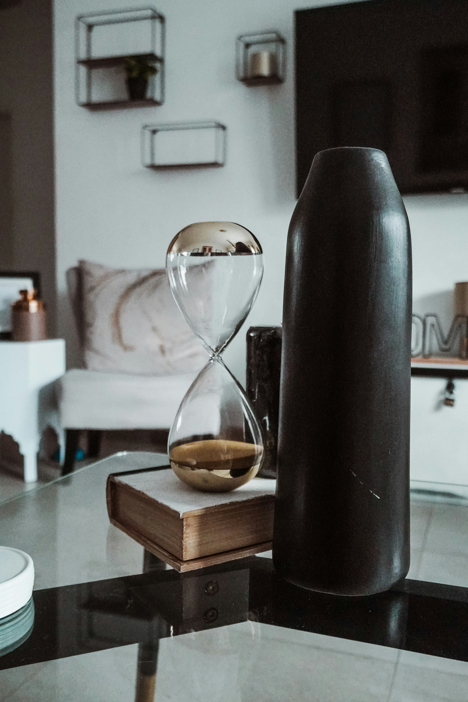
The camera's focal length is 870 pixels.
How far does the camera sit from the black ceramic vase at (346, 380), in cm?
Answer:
61.7
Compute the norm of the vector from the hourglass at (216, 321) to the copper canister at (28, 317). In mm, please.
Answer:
1600
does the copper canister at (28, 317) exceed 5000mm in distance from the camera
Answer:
no
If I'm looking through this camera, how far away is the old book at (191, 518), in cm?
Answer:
66.9
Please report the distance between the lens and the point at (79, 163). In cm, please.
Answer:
268.1
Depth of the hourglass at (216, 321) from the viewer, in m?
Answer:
0.710
